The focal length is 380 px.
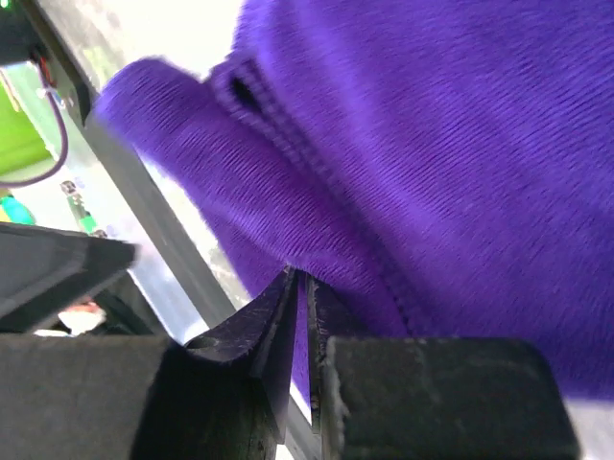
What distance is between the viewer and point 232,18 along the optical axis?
0.14 metres

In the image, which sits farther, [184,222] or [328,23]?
[184,222]

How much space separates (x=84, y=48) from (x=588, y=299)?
0.35 metres

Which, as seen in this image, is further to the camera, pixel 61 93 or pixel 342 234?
pixel 61 93

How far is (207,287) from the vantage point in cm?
34.7

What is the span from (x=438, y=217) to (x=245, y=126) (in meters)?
0.07

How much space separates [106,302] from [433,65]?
3.794ft

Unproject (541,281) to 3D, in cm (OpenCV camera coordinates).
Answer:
(5.5, 1.3, 9.0)

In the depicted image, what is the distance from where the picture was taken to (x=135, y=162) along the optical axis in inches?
13.00

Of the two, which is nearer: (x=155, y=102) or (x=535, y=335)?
(x=535, y=335)

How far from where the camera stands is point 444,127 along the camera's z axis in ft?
0.29

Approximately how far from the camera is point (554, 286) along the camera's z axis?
0.09m

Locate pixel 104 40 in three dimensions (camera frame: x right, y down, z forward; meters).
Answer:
(-0.140, -0.125, 0.248)

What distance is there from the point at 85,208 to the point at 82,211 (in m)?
0.03

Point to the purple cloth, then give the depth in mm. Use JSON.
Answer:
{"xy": [403, 144], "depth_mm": 99}

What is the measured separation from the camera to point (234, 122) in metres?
0.12

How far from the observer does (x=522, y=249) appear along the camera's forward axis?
0.09m

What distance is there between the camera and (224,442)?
0.06 metres
